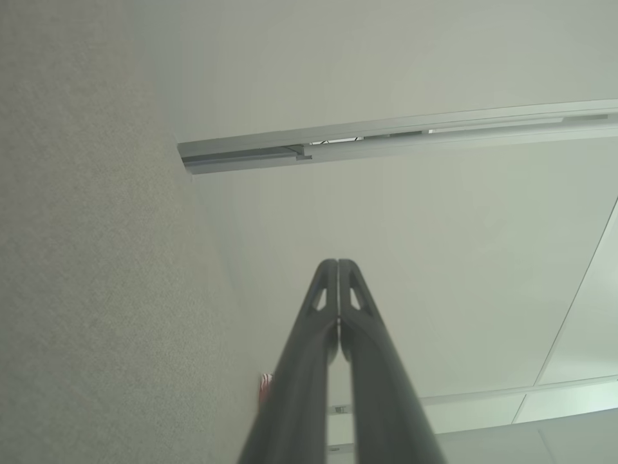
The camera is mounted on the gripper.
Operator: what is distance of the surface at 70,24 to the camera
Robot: 8.0 in
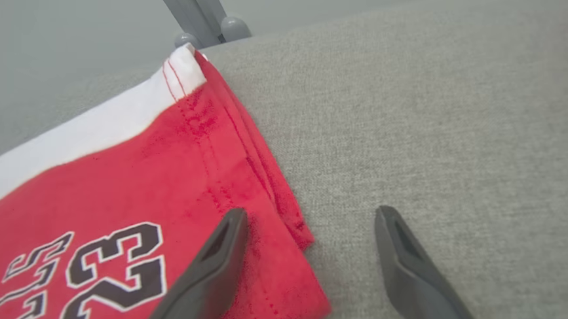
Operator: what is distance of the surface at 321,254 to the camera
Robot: 4.8 in
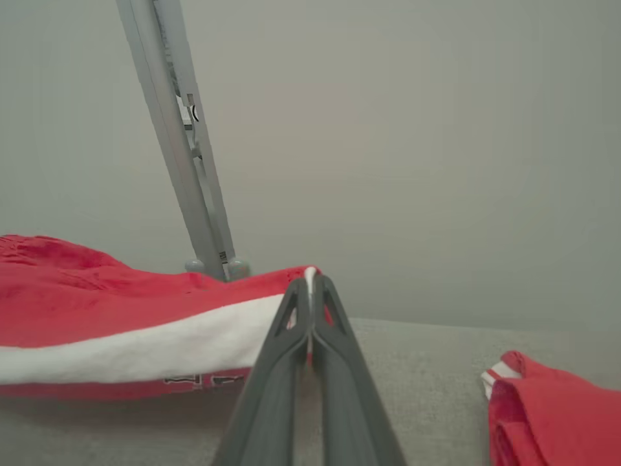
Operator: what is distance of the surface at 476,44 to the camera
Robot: 12.9 in
